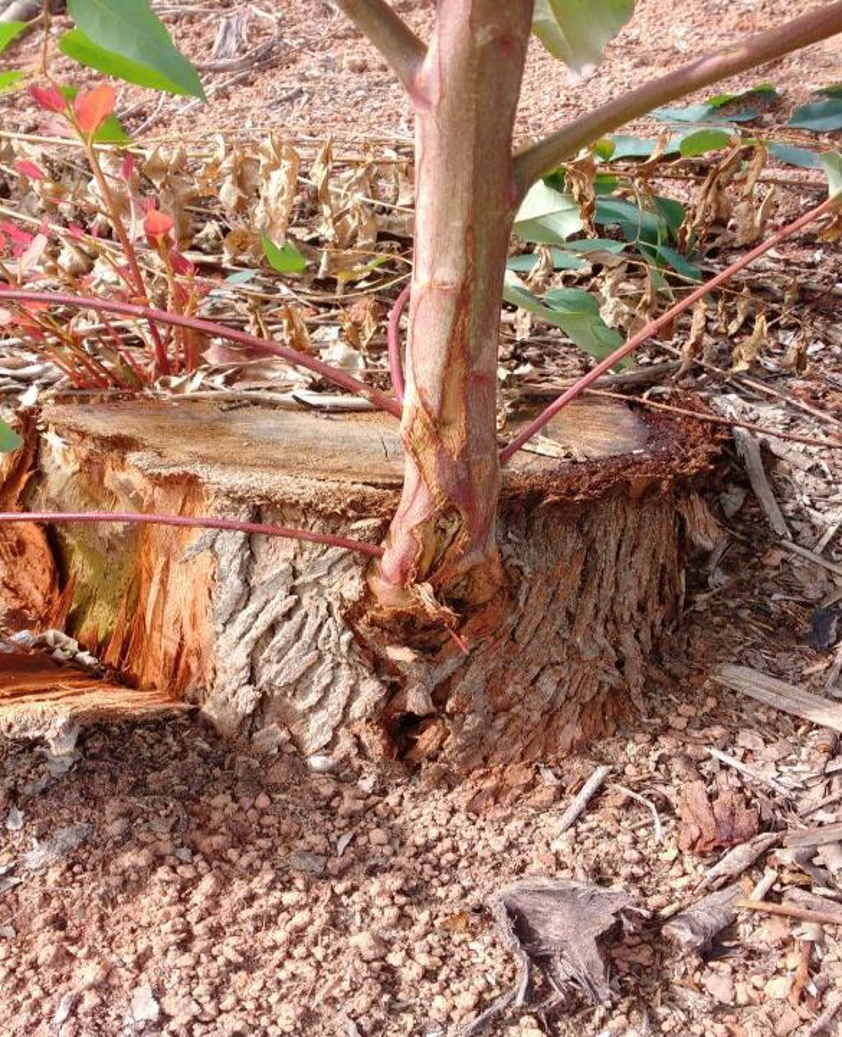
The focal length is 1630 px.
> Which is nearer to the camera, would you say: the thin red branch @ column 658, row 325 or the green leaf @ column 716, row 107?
The thin red branch.
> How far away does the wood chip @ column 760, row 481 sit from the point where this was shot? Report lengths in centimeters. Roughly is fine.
Roughly 79 centimeters.
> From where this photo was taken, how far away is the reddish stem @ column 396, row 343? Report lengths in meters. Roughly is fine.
Roughly 0.67 meters.
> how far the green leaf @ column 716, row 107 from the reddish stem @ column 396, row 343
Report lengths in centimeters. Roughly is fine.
Roughly 43 centimeters.
